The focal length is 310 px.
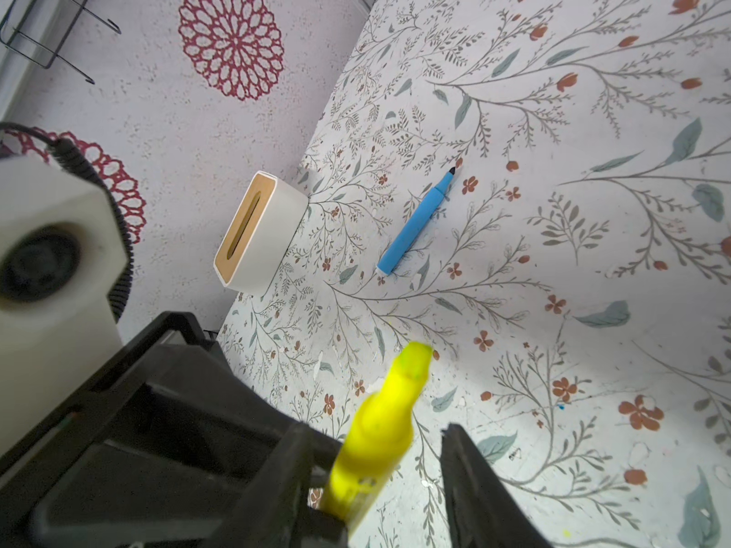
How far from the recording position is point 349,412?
0.302 metres

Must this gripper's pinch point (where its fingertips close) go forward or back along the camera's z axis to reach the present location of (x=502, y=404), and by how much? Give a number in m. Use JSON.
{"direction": "forward", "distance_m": 0.111}

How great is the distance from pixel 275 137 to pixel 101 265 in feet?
1.983

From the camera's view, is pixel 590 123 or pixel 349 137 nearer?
pixel 590 123

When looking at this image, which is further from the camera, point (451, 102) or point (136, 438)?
point (451, 102)

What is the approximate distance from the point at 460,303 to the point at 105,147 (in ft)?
1.892

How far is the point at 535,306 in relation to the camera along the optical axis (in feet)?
0.687

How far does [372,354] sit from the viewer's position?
0.304m

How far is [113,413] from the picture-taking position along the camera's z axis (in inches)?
4.03

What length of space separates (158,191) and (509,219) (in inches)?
22.46

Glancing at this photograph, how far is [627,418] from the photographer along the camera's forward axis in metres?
0.160

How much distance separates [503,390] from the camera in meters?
0.208

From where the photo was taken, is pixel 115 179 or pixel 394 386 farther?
pixel 115 179

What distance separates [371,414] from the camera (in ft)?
0.247

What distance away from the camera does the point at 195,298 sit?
630mm

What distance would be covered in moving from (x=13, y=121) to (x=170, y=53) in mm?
223

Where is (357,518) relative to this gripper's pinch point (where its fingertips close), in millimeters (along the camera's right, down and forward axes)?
(-5, 23, 2)

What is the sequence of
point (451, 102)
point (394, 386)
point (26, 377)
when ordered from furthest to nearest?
point (451, 102) > point (26, 377) > point (394, 386)

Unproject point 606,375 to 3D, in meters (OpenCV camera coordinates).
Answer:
(0.138, 0.054, 0.171)

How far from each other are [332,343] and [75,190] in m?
0.295

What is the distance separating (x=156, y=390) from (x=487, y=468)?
10.8cm

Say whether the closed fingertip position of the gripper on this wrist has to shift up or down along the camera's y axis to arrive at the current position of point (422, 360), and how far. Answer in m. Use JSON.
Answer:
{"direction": "up", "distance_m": 0.029}

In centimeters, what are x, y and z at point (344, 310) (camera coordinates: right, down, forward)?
(-2.4, 3.9, 35.5)

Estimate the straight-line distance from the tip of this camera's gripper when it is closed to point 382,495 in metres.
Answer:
0.195

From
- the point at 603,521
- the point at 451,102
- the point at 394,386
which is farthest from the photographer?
the point at 451,102

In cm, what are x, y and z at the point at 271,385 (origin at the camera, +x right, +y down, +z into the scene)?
(-12.4, 13.8, 41.6)

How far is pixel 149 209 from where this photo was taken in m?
0.544
